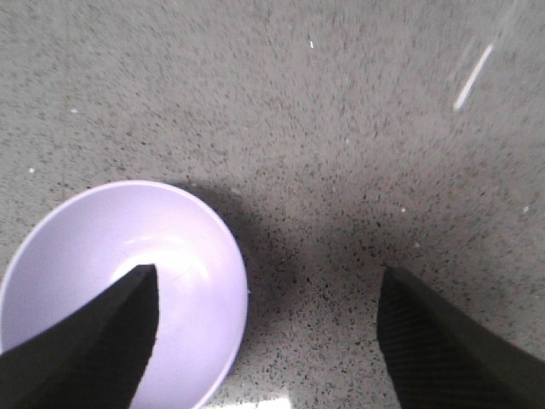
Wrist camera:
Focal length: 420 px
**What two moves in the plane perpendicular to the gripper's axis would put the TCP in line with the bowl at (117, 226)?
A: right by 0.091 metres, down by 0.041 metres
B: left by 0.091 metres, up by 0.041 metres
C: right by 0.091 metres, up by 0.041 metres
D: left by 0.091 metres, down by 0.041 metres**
D

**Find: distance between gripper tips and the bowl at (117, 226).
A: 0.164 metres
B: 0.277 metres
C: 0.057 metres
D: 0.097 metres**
A

